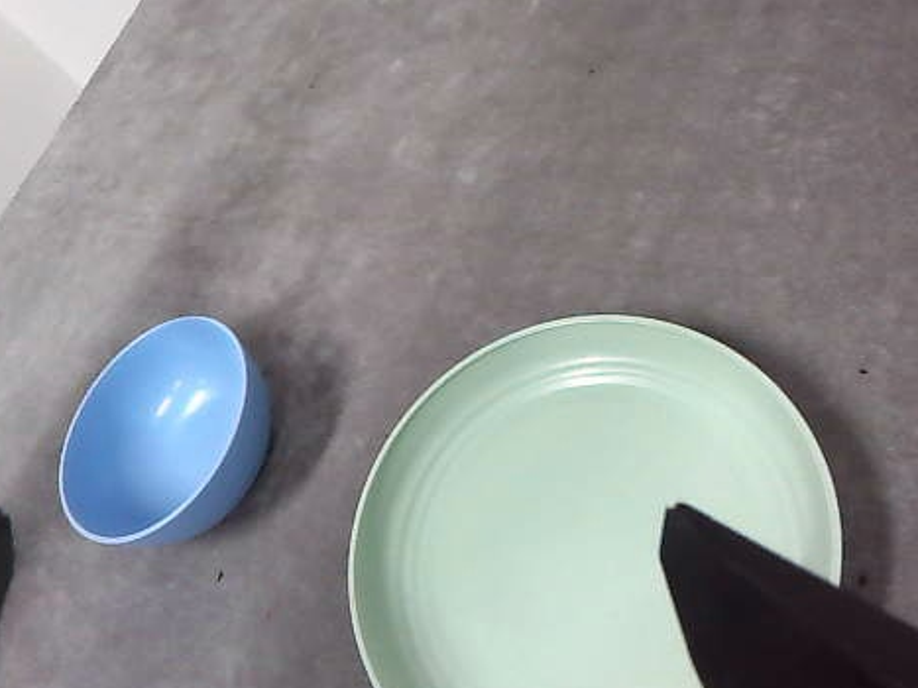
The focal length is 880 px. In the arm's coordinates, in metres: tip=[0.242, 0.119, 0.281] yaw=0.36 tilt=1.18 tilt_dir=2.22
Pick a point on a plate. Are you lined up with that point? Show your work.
Plate: at (596, 549)
Where the gripper would land if lowered straight down: below the image
Offset right in the image ≈ -0.040 m
Offset up in the image ≈ 0.111 m
Image right, in the arm's axes = (cos(yaw), sin(yaw)) = (cos(0.36), sin(0.36)) = (0.936, 0.352)
Image up, in the arm's axes = (-sin(yaw), cos(yaw)) = (-0.352, 0.936)
Move = offset right × image right + offset up × image up = -0.040 × (0.936, 0.352) + 0.111 × (-0.352, 0.936) = (-0.077, 0.090) m
Target = tip + move = (0.242, 0.119) + (-0.077, 0.090) = (0.165, 0.209) m
Length of the move = √((-0.077)² + 0.090²) = 0.118 m
Lined up (within 0.02 m)? 0.118 ≥ 0.02, so no
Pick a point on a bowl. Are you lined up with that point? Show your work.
Bowl: at (166, 427)
Where the gripper would land if lowered straight down: below the image
Offset right in the image ≈ -0.278 m
Offset up in the image ≈ 0.247 m
Image right, in the arm's axes = (cos(yaw), sin(yaw)) = (cos(0.36), sin(0.36)) = (0.936, 0.352)
Image up, in the arm's axes = (-sin(yaw), cos(yaw)) = (-0.352, 0.936)
Move = offset right × image right + offset up × image up = -0.278 × (0.936, 0.352) + 0.247 × (-0.352, 0.936) = (-0.347, 0.133) m
Target = tip + move = (0.242, 0.119) + (-0.347, 0.133) = (-0.105, 0.252) m
Length of the move = √((-0.347)² + 0.133²) = 0.372 m
Lined up (within 0.02 m)? 0.372 ≥ 0.02, so no
